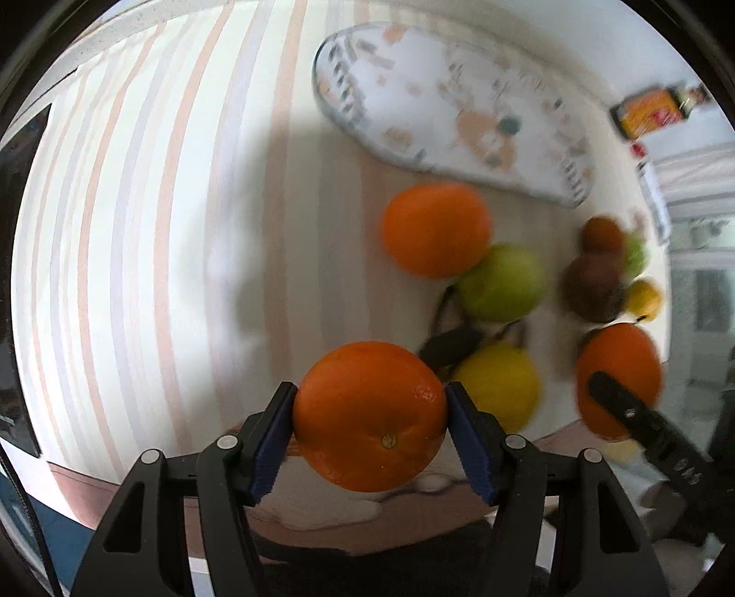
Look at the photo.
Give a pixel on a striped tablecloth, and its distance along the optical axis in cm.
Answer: (138, 230), 13.0 cm
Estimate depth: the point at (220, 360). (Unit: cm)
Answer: Looks like 14.8 cm.
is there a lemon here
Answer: Yes.
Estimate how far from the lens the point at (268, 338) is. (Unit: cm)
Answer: I'd say 15.5 cm.
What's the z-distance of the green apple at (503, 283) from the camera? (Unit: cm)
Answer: The green apple at (503, 283) sits about 13.5 cm away.
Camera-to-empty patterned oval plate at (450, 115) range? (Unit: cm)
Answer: 16.8 cm.
